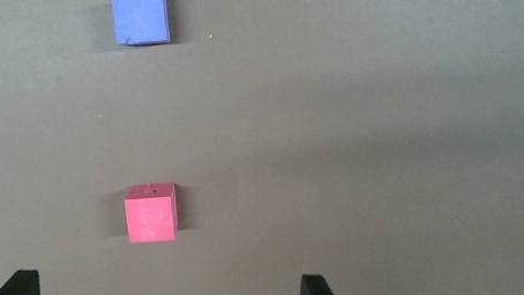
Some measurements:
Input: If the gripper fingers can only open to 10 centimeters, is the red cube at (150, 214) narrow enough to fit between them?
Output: yes
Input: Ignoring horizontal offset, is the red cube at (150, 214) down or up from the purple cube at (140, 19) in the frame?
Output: down
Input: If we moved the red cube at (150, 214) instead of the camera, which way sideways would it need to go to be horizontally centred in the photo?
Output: right
